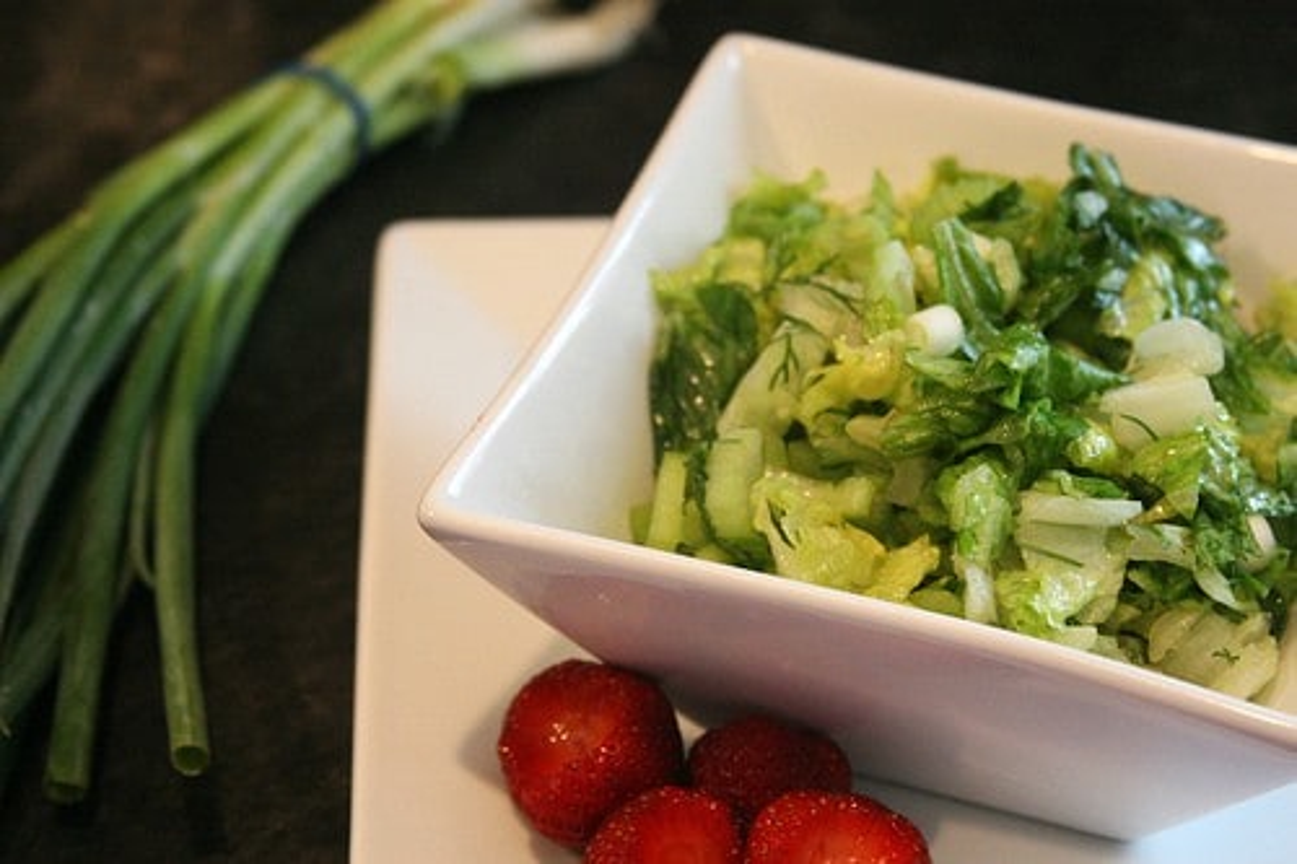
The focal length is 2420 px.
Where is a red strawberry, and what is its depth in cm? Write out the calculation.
Location: (587, 745)
Opposite edges: (512, 795), (662, 694)
Size in pixels = sqrt((662 - 512)^2 + (795 - 694)^2) = 181 px
True size: about 3.0 cm
Distance from the camera = focal length * true size / size in pixels = 2420 * 3.0 / 181 = 40.1 cm
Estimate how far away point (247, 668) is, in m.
0.467
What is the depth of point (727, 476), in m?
0.405
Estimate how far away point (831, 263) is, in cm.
43.3
